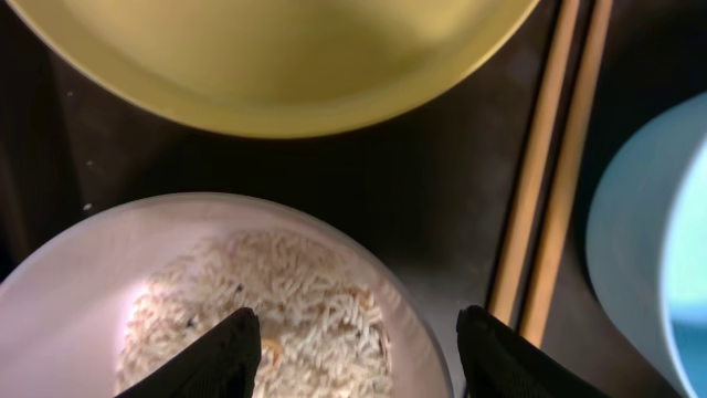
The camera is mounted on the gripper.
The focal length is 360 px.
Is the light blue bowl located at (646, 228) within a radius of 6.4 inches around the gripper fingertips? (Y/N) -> Y
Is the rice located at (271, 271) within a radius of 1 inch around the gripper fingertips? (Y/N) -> N
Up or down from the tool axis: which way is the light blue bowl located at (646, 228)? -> up
